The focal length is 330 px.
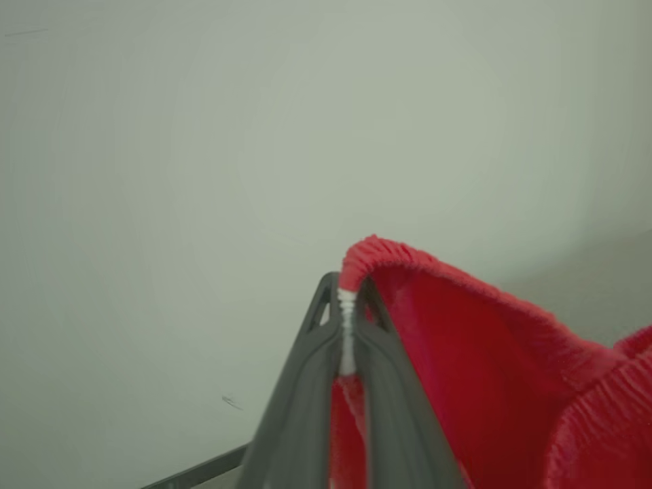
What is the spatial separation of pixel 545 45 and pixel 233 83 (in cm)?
75.0

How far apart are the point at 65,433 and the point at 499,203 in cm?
108.3

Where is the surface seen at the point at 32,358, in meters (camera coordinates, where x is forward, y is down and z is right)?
(0.568, 0.195, -0.501)

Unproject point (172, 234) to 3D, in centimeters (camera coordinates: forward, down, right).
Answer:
(60.4, -1.7, -27.0)

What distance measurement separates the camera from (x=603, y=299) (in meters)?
0.525

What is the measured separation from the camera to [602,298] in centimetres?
53.0

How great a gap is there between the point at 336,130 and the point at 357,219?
0.610ft

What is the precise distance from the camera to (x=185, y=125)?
569 mm

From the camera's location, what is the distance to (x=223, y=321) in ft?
2.211

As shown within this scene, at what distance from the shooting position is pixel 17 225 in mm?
526

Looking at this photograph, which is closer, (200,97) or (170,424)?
(200,97)

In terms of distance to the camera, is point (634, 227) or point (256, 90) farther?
point (634, 227)

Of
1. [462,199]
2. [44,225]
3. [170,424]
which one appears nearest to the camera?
[44,225]

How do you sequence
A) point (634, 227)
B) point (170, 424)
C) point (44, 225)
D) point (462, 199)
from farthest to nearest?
point (634, 227) > point (462, 199) > point (170, 424) > point (44, 225)

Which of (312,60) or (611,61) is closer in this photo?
(312,60)

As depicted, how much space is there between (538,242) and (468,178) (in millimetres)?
366

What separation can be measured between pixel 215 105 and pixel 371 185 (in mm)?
332

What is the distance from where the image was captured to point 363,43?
2.038ft

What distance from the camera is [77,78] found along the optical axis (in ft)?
1.658

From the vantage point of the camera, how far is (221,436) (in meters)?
0.729

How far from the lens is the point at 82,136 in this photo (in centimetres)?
52.7

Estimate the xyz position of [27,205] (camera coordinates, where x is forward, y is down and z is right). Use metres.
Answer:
(0.525, -0.060, -0.458)

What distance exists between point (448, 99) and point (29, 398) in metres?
0.998
